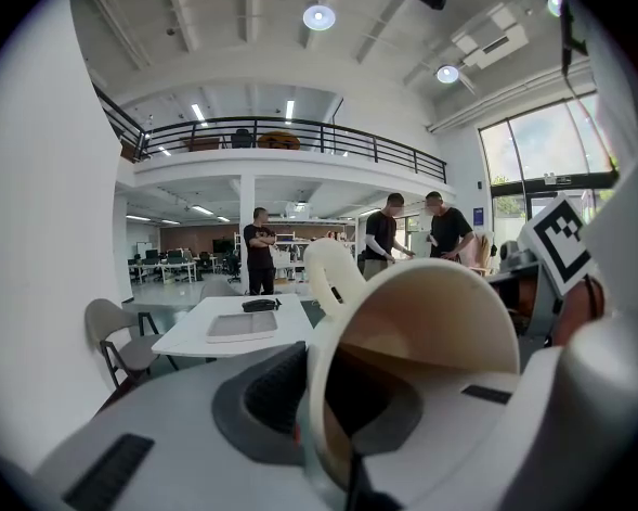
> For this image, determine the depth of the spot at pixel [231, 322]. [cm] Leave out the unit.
69.9
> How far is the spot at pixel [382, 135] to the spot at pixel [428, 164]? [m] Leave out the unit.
1.560
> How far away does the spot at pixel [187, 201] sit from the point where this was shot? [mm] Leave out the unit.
4060
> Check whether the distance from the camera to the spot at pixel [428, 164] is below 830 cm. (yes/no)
yes
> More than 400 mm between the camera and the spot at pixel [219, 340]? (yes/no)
yes
